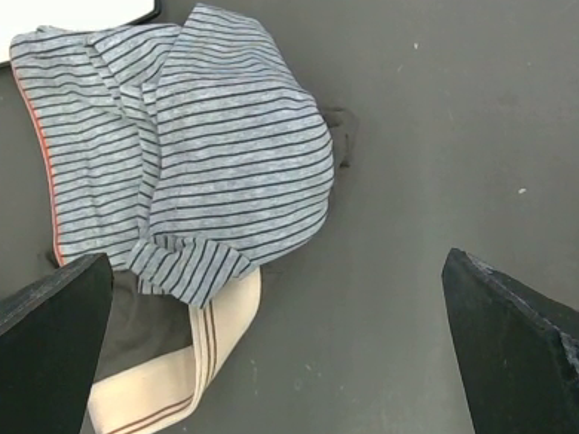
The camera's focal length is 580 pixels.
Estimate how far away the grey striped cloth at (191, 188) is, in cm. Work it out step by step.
Physical size ~ 14.8 cm
Edges: (153, 26), (216, 291)
Apparent size = sqrt((216 - 153)**2 + (291 - 26)**2) = 272 px
Depth = focal length * physical size / apparent size = 580 * 14.8 / 272 = 31.6 cm
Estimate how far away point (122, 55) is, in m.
0.310
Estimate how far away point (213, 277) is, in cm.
29.5
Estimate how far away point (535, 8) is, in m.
0.353
